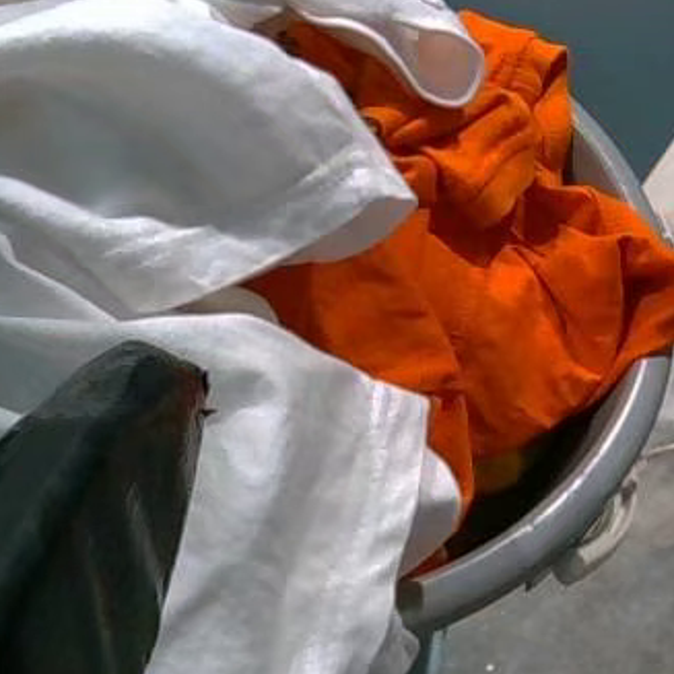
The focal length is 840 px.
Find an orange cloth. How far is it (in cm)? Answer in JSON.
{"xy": [522, 289], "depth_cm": 32.7}
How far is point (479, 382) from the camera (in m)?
0.31
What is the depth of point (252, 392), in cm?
20.4
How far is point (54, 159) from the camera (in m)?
0.20
